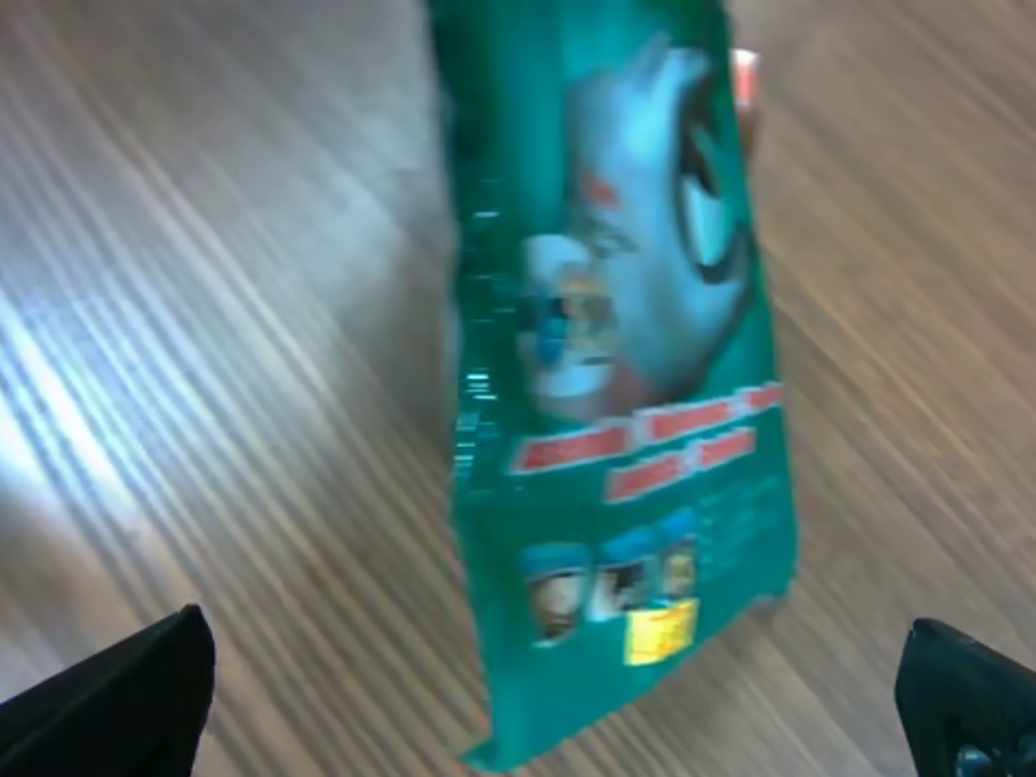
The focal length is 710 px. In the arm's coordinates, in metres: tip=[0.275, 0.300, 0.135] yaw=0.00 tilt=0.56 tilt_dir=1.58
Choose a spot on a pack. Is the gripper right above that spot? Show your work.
Pack: at (623, 513)
Spot straight below the gripper: (557, 599)
Gap right in the image ≈ 0.014 m
Gap up in the image ≈ 0.016 m
Image right, in the arm's axes = (cos(yaw), sin(yaw)) = (cos(0.00), sin(0.00)) = (1.000, 0.000)
Image up, in the arm's axes = (-sin(yaw), cos(yaw)) = (0.000, 1.000)
Move = gap right * image right + gap up * image up = 0.014 * (1.000, 0.000) + 0.016 * (0.000, 1.000) = (0.014, 0.016) m
Goal = tip + move = (0.275, 0.300) + (0.014, 0.016) = (0.289, 0.316) m
Length of the move = sqrt(0.014^2 + 0.016^2) = 0.021 m
Lined up (within 0.02 m)? 0.021 >= 0.02, so no
